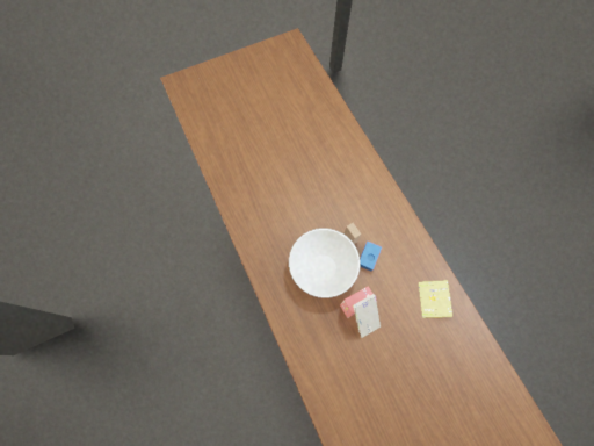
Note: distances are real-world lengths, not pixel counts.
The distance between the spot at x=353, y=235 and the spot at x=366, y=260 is 9 centimeters.
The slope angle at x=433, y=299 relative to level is 15 degrees.
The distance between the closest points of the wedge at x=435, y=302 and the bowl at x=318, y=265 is 19 centimeters.
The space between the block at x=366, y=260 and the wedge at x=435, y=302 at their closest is 14 centimeters.
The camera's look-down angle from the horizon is 69 degrees.
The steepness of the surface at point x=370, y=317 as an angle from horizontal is 60 degrees.
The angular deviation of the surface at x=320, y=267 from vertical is 90 degrees.
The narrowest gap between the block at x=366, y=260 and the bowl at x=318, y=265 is 2 centimeters.
